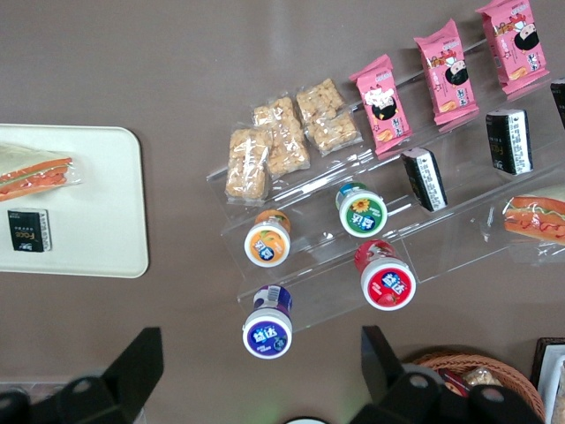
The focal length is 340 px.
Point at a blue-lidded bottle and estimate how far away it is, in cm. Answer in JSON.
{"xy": [267, 329], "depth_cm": 37.1}
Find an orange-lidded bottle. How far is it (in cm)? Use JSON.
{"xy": [267, 239], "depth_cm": 41.0}
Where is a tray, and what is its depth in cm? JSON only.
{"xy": [97, 194], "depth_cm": 58.5}
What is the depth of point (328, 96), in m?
0.498
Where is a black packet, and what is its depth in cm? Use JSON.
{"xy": [423, 178], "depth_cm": 41.5}
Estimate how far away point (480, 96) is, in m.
0.516
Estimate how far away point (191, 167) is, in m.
0.568
